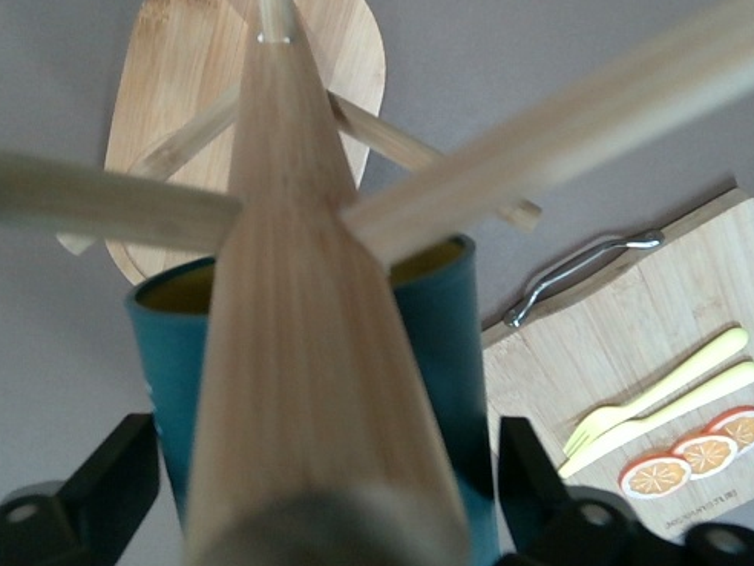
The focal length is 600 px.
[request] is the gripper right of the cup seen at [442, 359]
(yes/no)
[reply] No.
